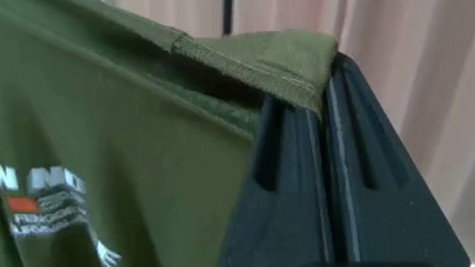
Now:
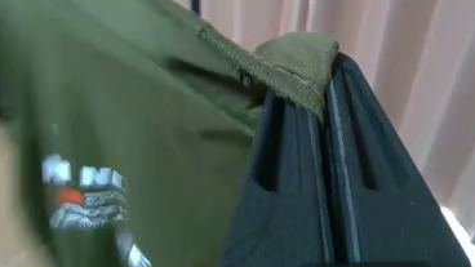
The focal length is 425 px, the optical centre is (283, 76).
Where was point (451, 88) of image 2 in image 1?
out of view
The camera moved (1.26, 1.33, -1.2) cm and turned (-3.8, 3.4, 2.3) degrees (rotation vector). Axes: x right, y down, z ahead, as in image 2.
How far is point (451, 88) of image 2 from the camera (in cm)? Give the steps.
In image 1: out of view, so can't triangulate
Estimated depth ≈ 90.3 cm
